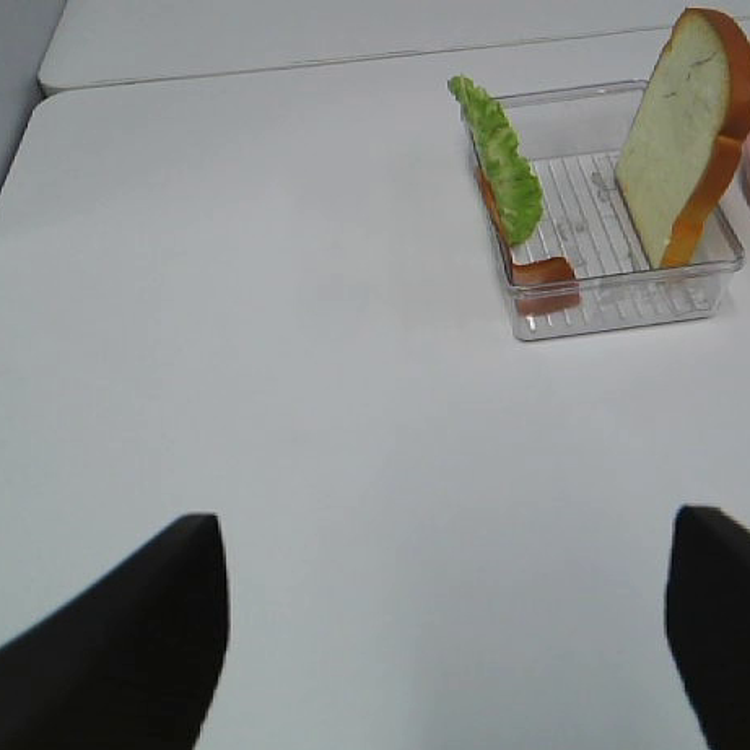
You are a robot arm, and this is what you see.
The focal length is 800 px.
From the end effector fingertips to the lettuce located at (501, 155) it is 0.411m.
